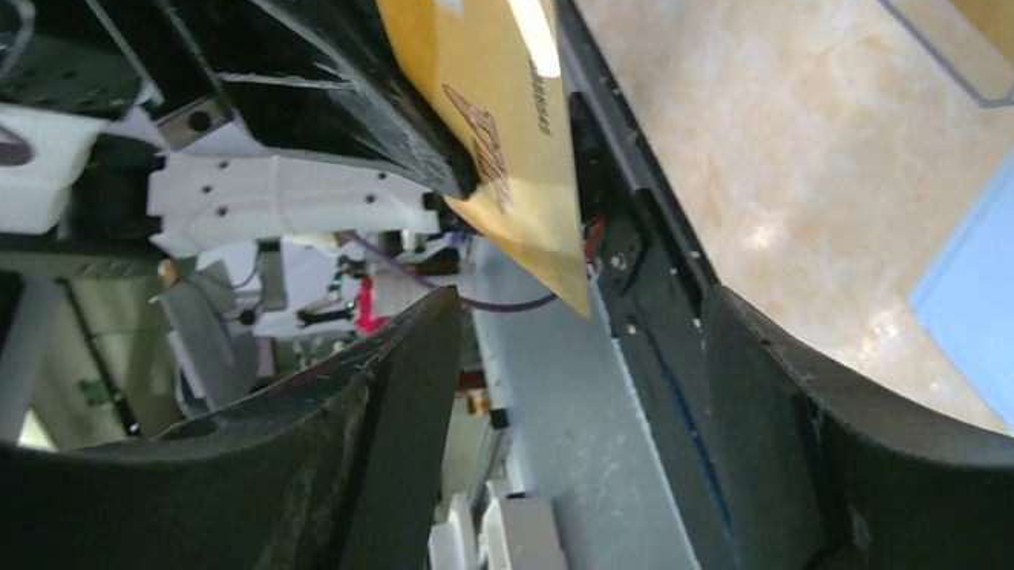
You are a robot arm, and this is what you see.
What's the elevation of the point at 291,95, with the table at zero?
It's 23.8 centimeters up.

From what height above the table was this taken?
It's 23.1 centimeters up.

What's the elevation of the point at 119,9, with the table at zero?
It's 27.8 centimeters up.

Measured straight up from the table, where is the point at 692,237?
Its height is 0.0 centimeters.

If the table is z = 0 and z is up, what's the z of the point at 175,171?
It's 32.4 centimeters up.

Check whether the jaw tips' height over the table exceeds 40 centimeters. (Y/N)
N

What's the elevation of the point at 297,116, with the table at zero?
Its height is 23.7 centimeters.

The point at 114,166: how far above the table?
Its height is 36.2 centimeters.

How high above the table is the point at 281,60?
Its height is 24.0 centimeters.

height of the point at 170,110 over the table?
Its height is 26.9 centimeters.

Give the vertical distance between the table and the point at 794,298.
It's 0.0 centimeters up.

